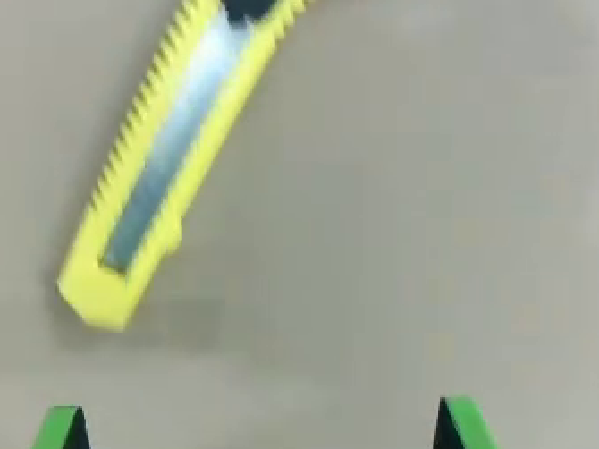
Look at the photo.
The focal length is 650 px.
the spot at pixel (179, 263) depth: 18.3 cm
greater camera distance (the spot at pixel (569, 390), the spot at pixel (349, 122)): the spot at pixel (569, 390)
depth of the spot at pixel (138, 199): 16.7 cm
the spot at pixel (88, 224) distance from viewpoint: 16.7 cm
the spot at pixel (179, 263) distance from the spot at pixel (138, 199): 2.5 cm
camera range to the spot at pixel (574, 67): 17.6 cm
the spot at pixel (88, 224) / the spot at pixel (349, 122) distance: 7.6 cm
